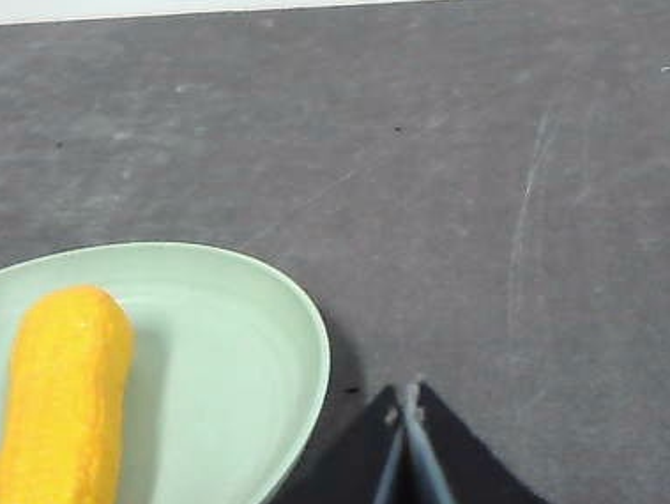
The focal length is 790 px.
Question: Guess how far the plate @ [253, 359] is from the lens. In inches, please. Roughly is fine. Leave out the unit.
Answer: 13

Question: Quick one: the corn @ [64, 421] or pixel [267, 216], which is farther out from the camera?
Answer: pixel [267, 216]

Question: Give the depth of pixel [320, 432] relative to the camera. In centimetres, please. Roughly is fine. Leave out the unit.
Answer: 30

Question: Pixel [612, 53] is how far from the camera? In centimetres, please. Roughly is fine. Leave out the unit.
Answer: 59

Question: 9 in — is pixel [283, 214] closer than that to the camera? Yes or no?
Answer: no

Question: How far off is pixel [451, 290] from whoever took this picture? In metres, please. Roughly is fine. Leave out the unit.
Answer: 0.36

